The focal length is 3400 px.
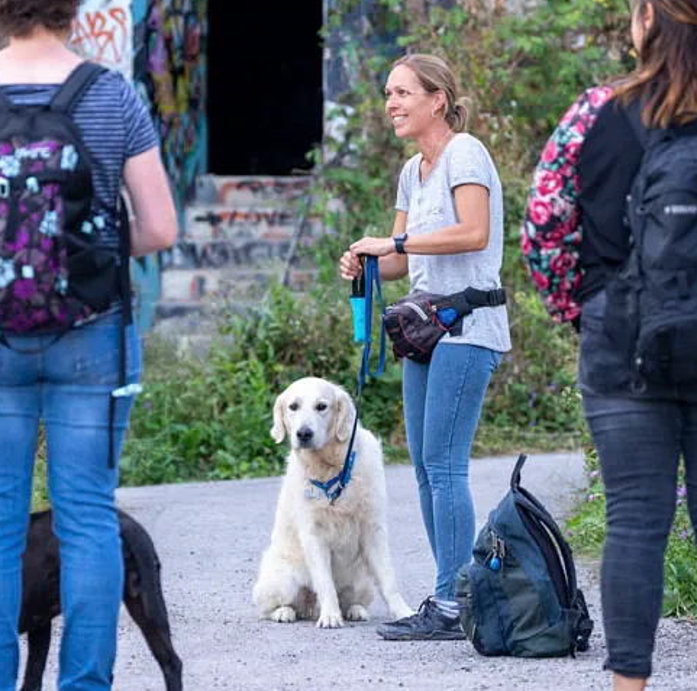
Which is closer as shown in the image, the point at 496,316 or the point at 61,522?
the point at 61,522

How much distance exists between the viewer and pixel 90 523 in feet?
27.9

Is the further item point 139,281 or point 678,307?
point 139,281

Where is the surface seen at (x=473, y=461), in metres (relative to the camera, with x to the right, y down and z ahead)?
(0.80, 0.75, 21.94)

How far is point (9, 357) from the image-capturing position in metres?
8.31

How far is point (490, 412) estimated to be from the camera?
23.8m

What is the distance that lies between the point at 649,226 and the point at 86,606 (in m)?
1.73

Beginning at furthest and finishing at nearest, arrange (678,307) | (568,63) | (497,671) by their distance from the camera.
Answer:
(568,63)
(497,671)
(678,307)

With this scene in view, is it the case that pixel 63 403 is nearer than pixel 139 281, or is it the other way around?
pixel 63 403

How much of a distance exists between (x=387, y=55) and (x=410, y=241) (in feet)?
52.0

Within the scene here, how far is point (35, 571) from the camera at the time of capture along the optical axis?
360 inches

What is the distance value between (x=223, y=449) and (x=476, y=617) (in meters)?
11.1

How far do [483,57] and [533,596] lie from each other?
14860 millimetres

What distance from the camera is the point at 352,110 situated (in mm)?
27020

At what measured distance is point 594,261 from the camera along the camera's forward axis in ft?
27.6

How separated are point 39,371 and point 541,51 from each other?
17650 mm

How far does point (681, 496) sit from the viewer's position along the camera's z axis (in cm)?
1380

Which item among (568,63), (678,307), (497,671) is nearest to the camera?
(678,307)

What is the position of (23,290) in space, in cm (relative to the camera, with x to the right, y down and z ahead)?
(-78, -13, 817)

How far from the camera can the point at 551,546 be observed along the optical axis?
1162 cm

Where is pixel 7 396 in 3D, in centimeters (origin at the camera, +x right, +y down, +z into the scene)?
(-84, 12, 838)

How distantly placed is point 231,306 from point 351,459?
1259 cm

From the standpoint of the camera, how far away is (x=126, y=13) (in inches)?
1066
